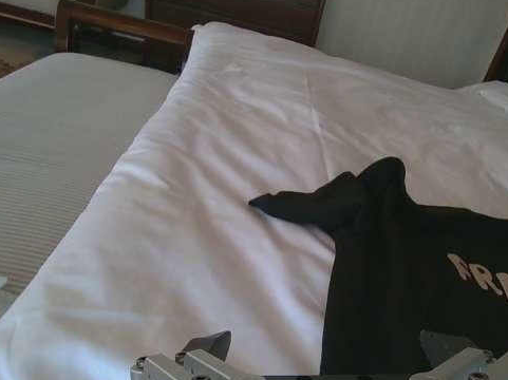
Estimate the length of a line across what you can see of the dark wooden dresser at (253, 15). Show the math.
Physical span ≈ 114.5 cm
Opposite edges: (146, 15), (320, 15)
Apparent span = 320 - 146 = 174 px
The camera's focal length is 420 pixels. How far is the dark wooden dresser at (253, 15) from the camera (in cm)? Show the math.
Distance from the camera = focal length × physical span / apparent span = 420 × 114.5 / 174 = 276.4 cm
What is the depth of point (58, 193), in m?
0.73
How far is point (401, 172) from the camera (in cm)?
57.5
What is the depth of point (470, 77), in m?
3.55
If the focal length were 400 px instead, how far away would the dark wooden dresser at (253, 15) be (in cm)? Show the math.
Distance from the camera = focal length × physical span / apparent span = 400 × 114.5 / 174 = 263.2 cm
